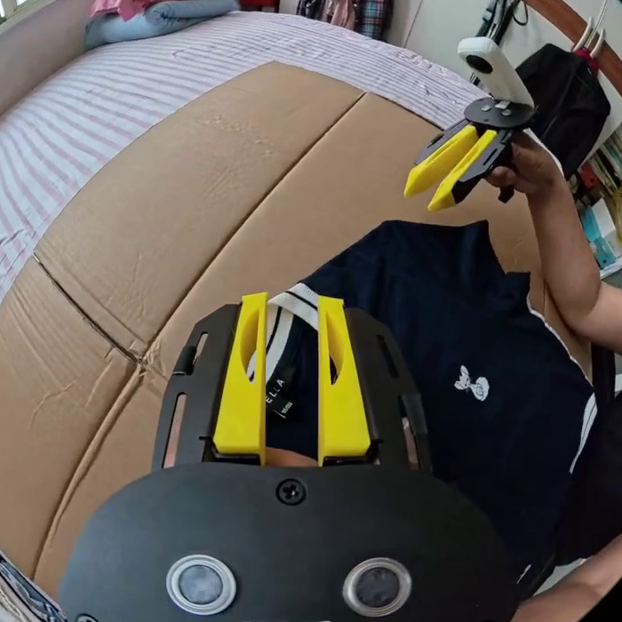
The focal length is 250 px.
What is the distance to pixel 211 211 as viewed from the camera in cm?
33.0

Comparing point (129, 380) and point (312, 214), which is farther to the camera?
point (312, 214)

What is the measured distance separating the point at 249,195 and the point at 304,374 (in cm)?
27.4

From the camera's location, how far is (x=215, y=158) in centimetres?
35.7

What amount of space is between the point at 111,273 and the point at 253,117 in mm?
403

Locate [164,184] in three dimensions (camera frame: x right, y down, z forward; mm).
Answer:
(-232, -204, 326)

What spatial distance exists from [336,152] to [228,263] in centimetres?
30.0

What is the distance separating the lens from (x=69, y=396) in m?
0.221

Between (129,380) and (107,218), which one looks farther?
(107,218)

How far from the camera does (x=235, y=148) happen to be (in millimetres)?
371

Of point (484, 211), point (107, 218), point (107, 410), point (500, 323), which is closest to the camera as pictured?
point (107, 410)

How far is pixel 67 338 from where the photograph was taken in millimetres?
239

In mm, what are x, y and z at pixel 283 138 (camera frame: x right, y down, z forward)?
(-46, -324, 399)

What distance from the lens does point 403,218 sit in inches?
15.36

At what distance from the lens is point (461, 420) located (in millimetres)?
301

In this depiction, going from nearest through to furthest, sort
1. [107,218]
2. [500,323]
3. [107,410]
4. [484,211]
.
1. [107,410]
2. [107,218]
3. [500,323]
4. [484,211]

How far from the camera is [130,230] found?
29.6cm

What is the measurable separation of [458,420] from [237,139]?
57.9cm

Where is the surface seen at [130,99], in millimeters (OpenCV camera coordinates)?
(-479, -577, 407)

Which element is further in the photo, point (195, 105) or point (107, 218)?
point (195, 105)

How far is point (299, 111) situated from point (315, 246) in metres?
0.351

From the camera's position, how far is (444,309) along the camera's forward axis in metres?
0.345

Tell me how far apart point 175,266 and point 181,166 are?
19.2 cm
